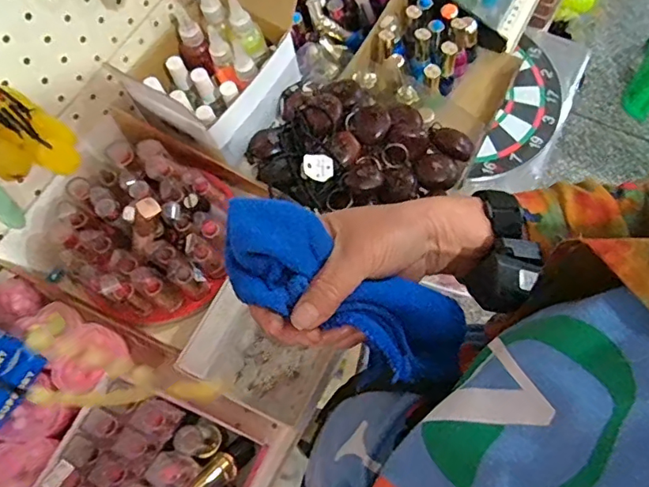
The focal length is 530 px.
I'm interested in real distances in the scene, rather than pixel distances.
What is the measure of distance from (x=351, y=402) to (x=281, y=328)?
14.9cm

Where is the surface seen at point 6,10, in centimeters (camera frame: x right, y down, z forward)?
(-23.1, -17.2, 41.8)

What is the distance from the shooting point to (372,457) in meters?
0.35

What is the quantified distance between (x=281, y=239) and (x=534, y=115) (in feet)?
2.39

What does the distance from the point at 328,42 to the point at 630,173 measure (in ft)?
3.77

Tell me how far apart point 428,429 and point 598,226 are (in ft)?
0.60

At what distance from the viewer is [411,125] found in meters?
0.57

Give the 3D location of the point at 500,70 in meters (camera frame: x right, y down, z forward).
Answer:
(0.243, -0.238, 0.706)

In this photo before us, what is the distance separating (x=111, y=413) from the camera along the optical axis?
44.5cm

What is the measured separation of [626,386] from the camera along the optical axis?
235 millimetres

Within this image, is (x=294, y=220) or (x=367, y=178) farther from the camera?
(x=367, y=178)

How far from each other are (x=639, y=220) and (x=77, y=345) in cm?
45.6

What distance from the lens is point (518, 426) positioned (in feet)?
0.86

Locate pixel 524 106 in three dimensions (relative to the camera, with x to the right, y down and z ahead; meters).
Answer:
(0.350, -0.240, 0.893)

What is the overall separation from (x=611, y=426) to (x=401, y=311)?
13.7 cm

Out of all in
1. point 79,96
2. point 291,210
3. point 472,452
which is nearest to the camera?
point 472,452

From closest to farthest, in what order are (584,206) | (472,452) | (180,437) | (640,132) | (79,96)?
(472,452), (584,206), (180,437), (79,96), (640,132)

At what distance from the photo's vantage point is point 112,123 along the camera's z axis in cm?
55.8

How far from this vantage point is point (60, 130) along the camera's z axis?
411 millimetres

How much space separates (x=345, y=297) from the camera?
31.3 centimetres

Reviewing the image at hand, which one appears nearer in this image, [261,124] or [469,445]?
[469,445]

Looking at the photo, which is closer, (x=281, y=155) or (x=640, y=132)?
(x=281, y=155)

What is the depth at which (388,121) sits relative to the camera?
0.55 m
